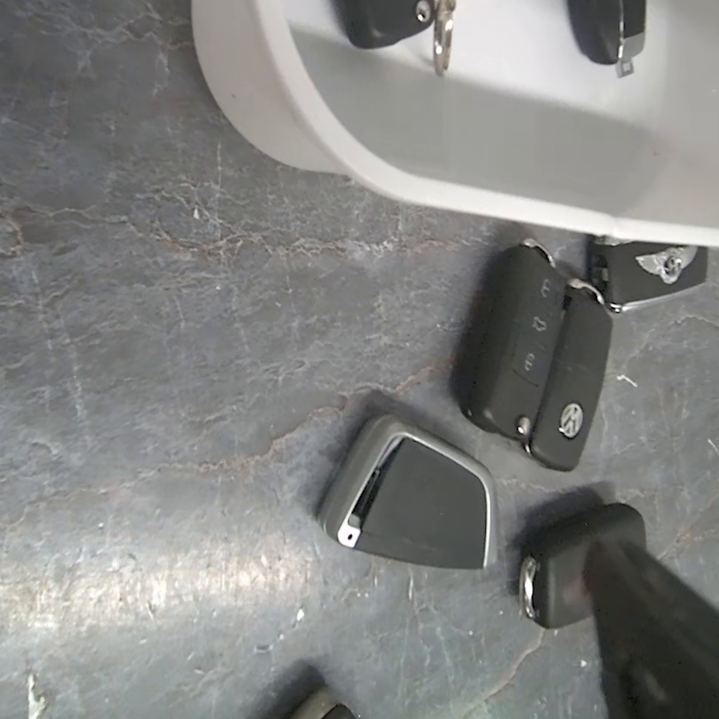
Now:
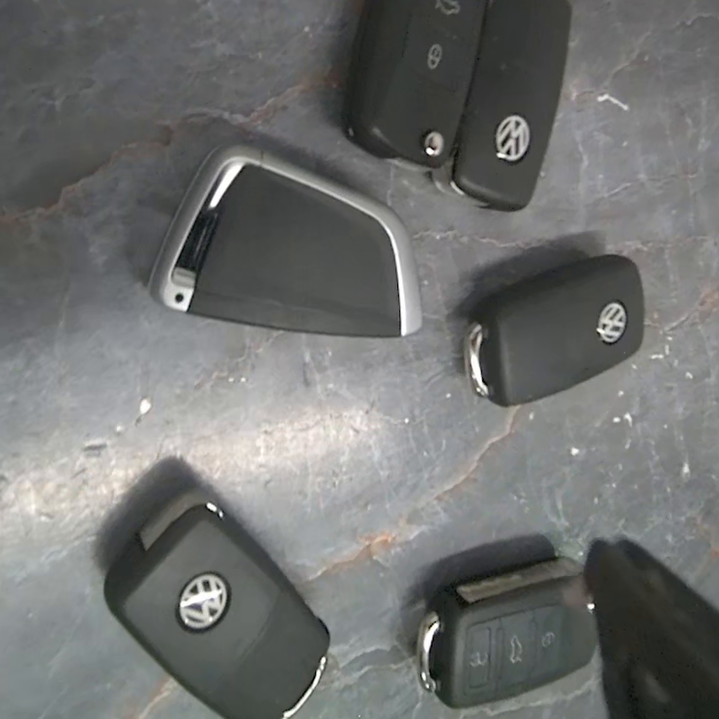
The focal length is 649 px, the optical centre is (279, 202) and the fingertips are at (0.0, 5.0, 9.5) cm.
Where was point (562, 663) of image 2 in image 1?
out of view
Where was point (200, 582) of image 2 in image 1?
out of view
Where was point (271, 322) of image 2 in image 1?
[402, 556]
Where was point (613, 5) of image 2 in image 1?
[632, 309]
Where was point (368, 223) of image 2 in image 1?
[474, 481]
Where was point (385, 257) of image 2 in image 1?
[481, 507]
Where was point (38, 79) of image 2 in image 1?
[271, 361]
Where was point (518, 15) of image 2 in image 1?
[581, 331]
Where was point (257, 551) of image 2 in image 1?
out of view
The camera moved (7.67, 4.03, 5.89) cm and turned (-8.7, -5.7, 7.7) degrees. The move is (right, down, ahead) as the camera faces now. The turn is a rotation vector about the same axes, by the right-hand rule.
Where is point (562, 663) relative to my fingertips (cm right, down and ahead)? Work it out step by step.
Same point in image 1: out of view, so can't triangulate
Depth ≈ 21.9 cm
Right of the camera ≈ 9.6 cm
Down from the camera ≈ 14.6 cm
From the fingertips = (right, down, depth) - fingertips = (9.6, 14.6, 21.9) - (0.0, 5.0, 9.5) = (9.6, 9.6, 12.4) cm
Between the fingers? no
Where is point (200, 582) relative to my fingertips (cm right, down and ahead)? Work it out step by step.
Same point in image 1: out of view, so can't triangulate
Depth ≈ 15.8 cm
Right of the camera ≈ -1.9 cm
Down from the camera ≈ 8.7 cm
From the fingertips = (right, down, depth) - fingertips = (-1.9, 8.7, 15.8) - (0.0, 5.0, 9.5) = (-1.9, 3.7, 6.3) cm
Between the fingers? no
